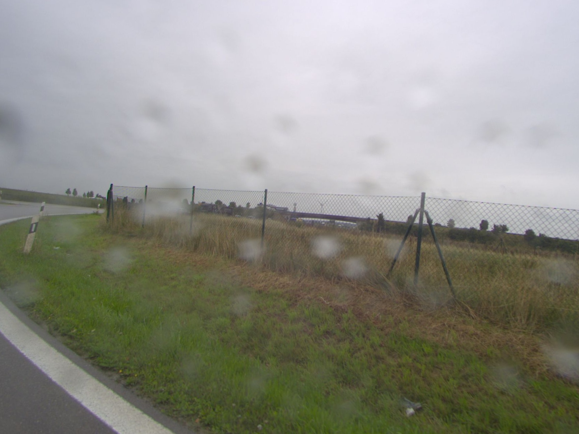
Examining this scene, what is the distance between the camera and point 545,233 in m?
4.91

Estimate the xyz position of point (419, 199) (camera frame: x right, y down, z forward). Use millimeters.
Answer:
(2079, -276, 5574)

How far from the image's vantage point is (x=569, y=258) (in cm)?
3264

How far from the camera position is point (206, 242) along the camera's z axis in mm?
9497

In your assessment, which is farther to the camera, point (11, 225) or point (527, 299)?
point (11, 225)

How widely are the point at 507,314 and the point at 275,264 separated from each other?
4.38 metres

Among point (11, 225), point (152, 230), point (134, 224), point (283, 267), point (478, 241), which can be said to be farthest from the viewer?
point (478, 241)

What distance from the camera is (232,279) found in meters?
7.31

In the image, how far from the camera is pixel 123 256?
9593mm

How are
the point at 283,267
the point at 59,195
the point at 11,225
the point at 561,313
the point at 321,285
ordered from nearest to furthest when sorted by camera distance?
1. the point at 561,313
2. the point at 321,285
3. the point at 283,267
4. the point at 11,225
5. the point at 59,195

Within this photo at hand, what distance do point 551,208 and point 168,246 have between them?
908 centimetres

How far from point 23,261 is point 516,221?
31.2 feet

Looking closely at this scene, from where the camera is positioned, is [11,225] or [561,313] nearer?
[561,313]

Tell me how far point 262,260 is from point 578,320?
5.59m

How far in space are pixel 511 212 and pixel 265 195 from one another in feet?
15.8

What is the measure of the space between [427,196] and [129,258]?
7.47 m

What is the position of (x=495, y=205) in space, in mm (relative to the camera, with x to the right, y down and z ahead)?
(3094, -172, 5166)

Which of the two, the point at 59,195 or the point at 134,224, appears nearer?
the point at 134,224

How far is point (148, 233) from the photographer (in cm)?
1164

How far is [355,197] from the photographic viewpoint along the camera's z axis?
6.39 metres

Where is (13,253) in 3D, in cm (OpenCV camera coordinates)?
(-637, 82, 869)

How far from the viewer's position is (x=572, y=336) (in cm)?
441

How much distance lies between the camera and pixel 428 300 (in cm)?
536
